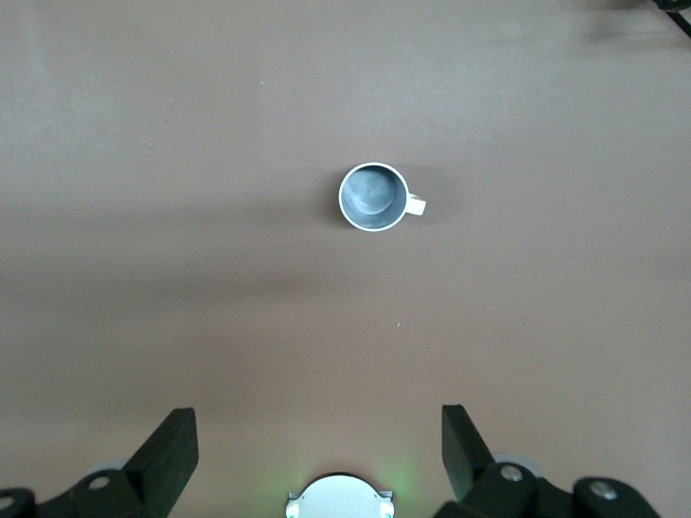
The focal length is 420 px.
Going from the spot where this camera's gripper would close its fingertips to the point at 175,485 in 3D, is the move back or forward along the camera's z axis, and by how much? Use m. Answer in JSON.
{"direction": "back", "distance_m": 0.032}

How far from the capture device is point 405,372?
0.667 meters

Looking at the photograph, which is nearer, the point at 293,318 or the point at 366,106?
the point at 366,106

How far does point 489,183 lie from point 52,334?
2.308ft

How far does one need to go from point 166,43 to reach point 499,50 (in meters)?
0.428

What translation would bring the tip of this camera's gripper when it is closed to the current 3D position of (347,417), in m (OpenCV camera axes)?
(0.009, 0.200, 0.528)

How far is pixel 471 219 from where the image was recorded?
596 millimetres

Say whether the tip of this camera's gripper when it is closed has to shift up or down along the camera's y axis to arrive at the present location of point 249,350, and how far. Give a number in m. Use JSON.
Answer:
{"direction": "down", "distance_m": 0.081}

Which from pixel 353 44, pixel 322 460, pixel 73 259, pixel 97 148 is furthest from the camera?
pixel 322 460

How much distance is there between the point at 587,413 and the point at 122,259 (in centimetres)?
78.0

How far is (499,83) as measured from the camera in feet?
1.784

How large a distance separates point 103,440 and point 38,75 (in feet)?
1.896

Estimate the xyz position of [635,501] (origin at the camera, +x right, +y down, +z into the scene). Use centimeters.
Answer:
(6.4, 5.4, 9.2)

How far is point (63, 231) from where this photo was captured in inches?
23.81

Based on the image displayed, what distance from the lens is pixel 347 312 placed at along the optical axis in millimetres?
638

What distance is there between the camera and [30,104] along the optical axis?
55.5cm

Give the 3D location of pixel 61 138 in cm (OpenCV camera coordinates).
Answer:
(-39.4, -16.7, 56.7)

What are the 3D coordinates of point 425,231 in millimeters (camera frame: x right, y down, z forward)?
(112, -42, 602)

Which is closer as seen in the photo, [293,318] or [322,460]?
[293,318]

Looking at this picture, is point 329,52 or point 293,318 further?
point 293,318

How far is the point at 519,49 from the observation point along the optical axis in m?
0.532

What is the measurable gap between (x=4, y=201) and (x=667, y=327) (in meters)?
1.006

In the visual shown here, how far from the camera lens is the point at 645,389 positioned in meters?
0.673

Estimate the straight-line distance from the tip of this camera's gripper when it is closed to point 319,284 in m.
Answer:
0.464

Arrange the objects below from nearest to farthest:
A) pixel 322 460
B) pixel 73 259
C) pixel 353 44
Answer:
pixel 353 44 → pixel 73 259 → pixel 322 460

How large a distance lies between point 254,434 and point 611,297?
611mm

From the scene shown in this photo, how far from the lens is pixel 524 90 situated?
1.791 feet
